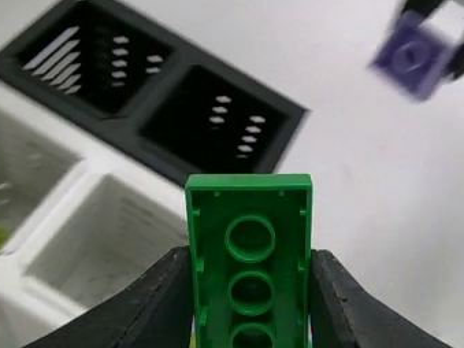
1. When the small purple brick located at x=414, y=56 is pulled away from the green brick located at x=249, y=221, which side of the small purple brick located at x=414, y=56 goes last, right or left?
left
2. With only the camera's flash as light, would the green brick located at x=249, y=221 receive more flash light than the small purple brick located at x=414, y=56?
yes
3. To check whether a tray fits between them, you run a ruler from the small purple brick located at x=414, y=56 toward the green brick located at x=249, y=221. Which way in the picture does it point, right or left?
left
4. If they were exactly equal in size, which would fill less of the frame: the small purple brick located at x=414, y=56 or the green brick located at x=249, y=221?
the small purple brick
